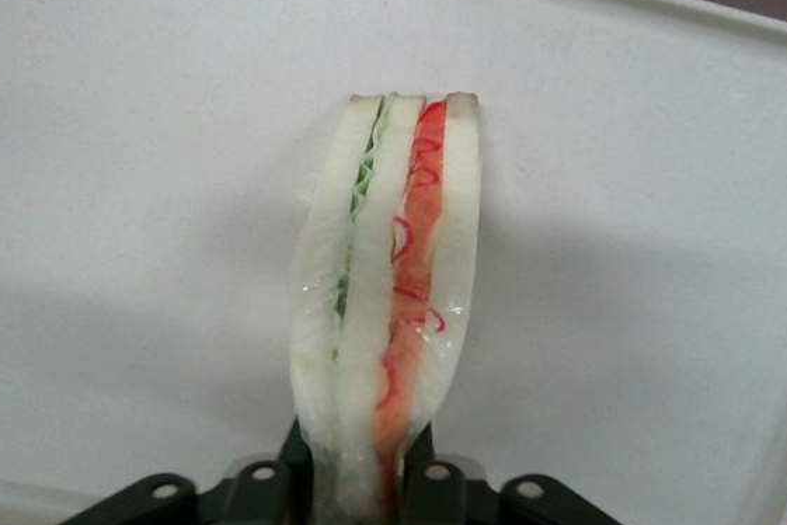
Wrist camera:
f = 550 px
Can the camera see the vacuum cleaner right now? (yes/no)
No.
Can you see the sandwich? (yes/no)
Yes.
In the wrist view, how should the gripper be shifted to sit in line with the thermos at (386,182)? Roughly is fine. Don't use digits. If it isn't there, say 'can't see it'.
can't see it
